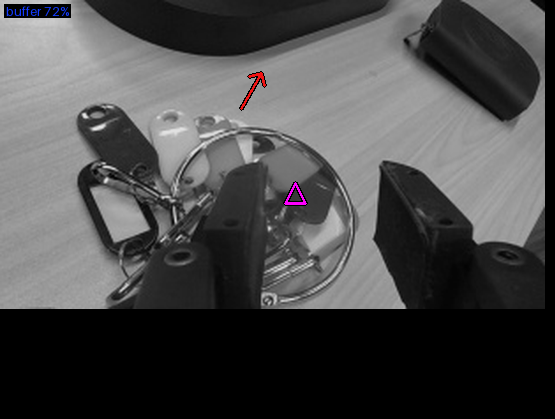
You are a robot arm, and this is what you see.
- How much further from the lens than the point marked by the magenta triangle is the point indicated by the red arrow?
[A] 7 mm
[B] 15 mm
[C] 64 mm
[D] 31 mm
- [C] 64 mm
